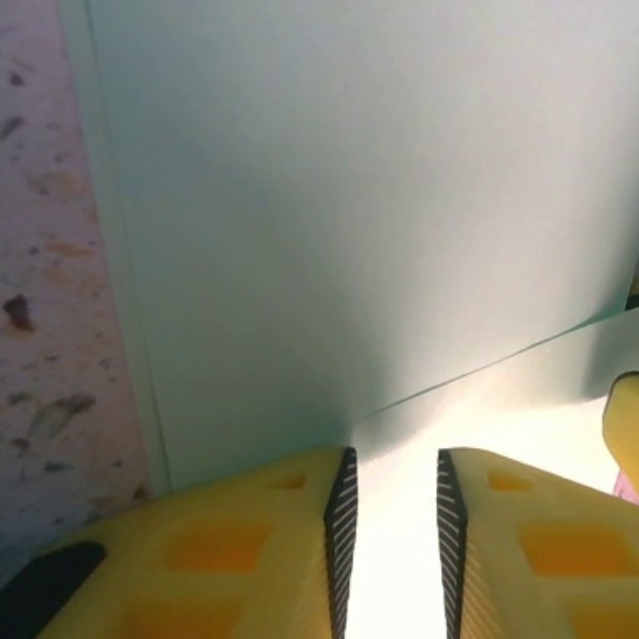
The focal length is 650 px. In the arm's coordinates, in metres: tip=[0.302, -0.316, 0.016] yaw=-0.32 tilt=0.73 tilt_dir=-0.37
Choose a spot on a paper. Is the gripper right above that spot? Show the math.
Paper: pixel (393, 62)
Going straight down, the gripper lands at: (372, 454)
Offset right in the picture ≈ 0.004 m
Offset up in the picture ≈ 0.057 m
Picture right, in the arm's axes = (cos(yaw), sin(yaw)) = (cos(-0.32), sin(-0.32)) = (0.949, -0.315)
Picture up, in the arm's axes = (-sin(yaw), cos(yaw)) = (0.315, 0.949)
Move = offset right · picture right + offset up · picture up = 0.004 · (0.949, -0.315) + 0.057 · (0.315, 0.949) = (0.022, 0.053) m
New position = tip + move = (0.302, -0.316) + (0.022, 0.053) = (0.324, -0.263) m
Distance to move = √(0.022² + 0.053²) = 0.057 m
Lined up (within 0.02 m)? 0.057 ≥ 0.02, so no
